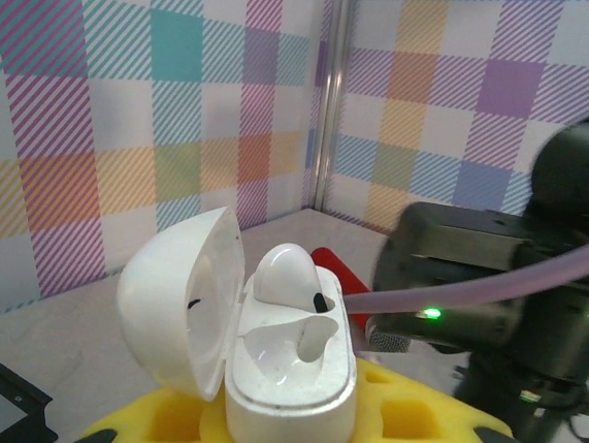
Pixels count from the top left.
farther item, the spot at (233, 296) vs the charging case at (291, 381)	spot at (233, 296)
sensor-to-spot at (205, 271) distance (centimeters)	6.7
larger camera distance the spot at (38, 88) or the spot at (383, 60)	spot at (383, 60)
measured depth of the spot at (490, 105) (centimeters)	71.5
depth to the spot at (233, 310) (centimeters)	7.8
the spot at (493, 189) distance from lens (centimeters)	74.1
